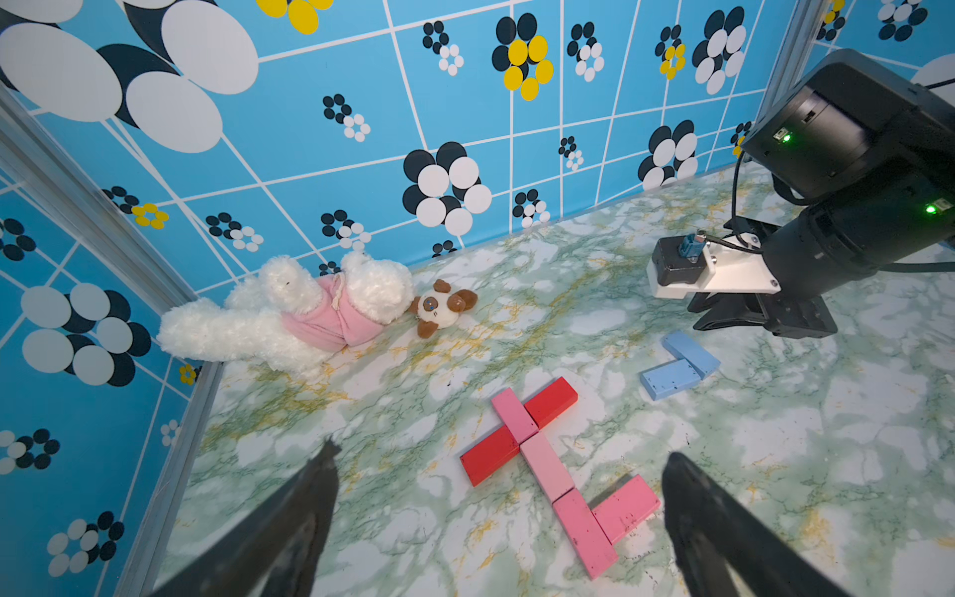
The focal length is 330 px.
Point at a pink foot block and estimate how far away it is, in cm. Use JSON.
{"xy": [625, 507], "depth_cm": 31.9}
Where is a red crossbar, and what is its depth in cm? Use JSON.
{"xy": [550, 400], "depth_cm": 40.7}
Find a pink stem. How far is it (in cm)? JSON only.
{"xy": [548, 465], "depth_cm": 35.3}
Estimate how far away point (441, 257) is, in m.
0.66
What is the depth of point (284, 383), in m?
0.47
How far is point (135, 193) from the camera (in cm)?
45.5
